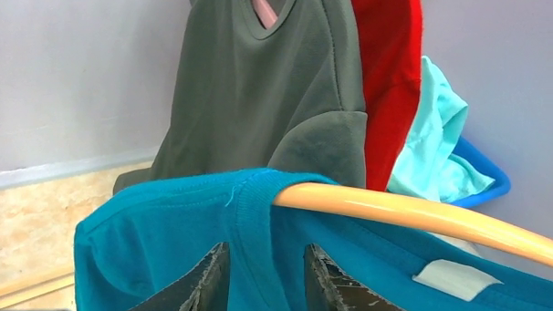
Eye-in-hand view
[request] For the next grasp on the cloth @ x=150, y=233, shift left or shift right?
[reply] Left.
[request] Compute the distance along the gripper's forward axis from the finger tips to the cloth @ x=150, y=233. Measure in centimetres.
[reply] About 2.1 centimetres.
